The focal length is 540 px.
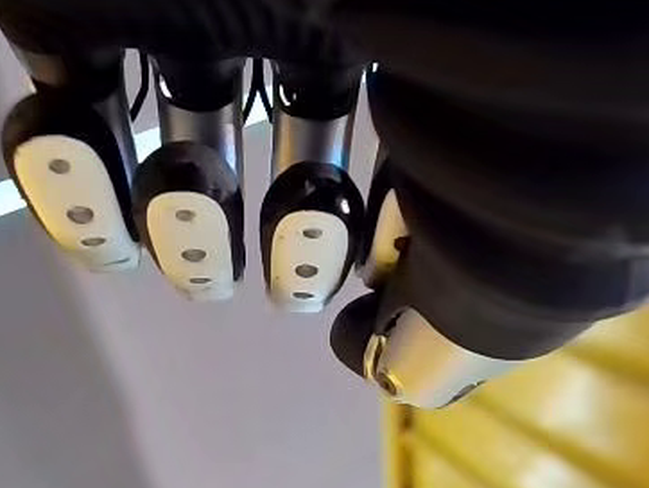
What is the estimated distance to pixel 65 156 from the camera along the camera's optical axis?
9.4 centimetres

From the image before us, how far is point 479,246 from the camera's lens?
2.64 inches

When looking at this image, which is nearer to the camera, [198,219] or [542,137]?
[542,137]

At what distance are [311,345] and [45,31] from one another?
1134 mm

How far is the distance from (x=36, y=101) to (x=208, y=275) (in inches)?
1.63

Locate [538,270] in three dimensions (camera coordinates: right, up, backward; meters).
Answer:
(0.025, -0.003, -0.063)

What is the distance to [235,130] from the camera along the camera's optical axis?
11.8 cm

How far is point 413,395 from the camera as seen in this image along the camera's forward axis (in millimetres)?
104

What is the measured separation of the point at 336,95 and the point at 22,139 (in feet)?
0.170

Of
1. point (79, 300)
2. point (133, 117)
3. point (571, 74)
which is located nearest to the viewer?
point (571, 74)

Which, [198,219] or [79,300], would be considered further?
[79,300]

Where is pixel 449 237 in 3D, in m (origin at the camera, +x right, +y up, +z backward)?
(0.016, 0.001, -0.070)

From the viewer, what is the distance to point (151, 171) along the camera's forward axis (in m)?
0.102

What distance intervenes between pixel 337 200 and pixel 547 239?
4.6cm

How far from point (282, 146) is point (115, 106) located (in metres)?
0.031

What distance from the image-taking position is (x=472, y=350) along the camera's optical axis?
0.266ft

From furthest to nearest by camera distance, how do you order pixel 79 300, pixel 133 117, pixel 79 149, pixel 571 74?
1. pixel 79 300
2. pixel 133 117
3. pixel 79 149
4. pixel 571 74

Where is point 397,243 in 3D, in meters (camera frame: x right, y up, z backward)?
(0.012, 0.000, -0.089)

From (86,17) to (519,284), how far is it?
6.2 cm

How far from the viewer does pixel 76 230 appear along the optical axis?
0.347ft

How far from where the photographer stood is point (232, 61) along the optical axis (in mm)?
103

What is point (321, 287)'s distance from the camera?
0.357ft
